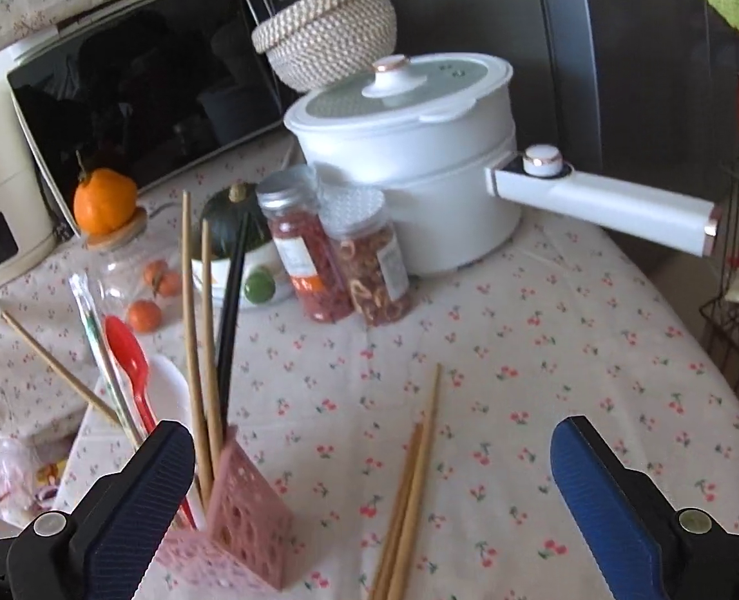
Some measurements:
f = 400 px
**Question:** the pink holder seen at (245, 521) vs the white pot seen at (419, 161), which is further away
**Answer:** the white pot

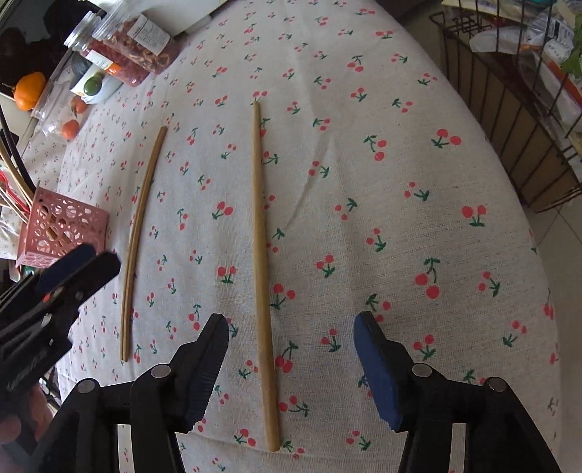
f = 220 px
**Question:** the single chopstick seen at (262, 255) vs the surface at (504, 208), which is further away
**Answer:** the single chopstick seen at (262, 255)

